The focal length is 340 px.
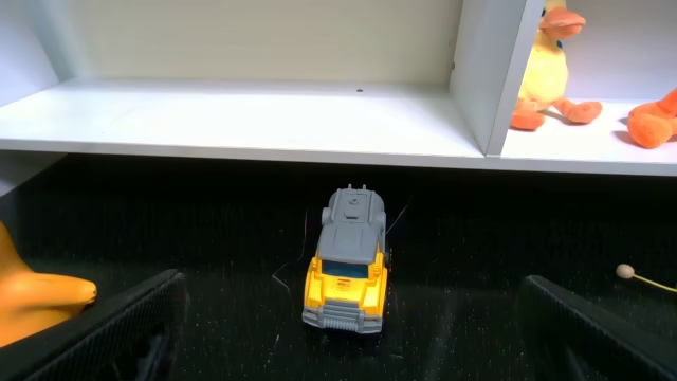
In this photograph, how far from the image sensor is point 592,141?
1.051 feet

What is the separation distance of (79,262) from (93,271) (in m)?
0.022

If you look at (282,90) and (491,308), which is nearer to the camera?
(491,308)

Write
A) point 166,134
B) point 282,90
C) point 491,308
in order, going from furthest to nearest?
point 282,90 → point 166,134 → point 491,308

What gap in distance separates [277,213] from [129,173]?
23.4cm

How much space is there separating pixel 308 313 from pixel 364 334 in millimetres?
47

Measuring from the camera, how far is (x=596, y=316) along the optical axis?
69mm

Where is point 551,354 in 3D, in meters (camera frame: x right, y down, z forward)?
(0.053, 0.039, 0.081)

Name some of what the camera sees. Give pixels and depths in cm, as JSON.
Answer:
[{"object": "yellow plush duck", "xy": [548, 64], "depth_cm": 32.2}, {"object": "orange rubber duck", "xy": [32, 295], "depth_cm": 20.7}]

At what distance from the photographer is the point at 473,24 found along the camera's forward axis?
0.350 m

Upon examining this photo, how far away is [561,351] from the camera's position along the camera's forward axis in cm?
7.8

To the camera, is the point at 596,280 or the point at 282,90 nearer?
the point at 596,280

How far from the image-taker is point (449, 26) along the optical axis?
1.338ft

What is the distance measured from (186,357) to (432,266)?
0.214 meters

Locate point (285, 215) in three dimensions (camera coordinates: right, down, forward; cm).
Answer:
(-5.1, 2.6, 38.0)

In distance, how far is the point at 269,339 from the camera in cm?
25.3

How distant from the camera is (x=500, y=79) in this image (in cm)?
27.5

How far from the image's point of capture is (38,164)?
1.495 feet
